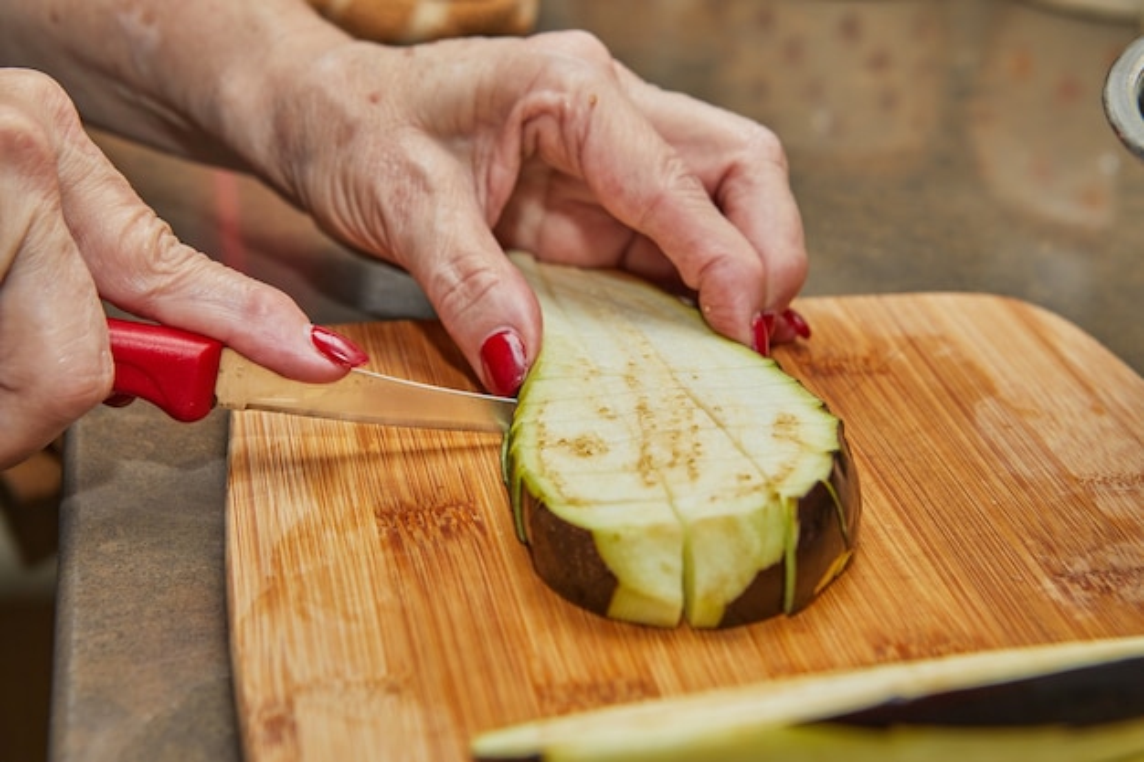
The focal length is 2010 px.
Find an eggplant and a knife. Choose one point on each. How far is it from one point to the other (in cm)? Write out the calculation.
Eggplant: pixel (671, 463), depth ≈ 54.1 cm
Knife: pixel (258, 388), depth ≈ 56.5 cm
Difference across the image ≈ 11.7 cm
Depth difference = 56.5 − 54.1 = 2.4 cm
Straight-line distance = √(difference across the image² + depth difference²) = √(11.7² + 2.4²) = 11.9 cm
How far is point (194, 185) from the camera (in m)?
0.798
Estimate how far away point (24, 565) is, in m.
0.691
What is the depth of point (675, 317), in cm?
63.4
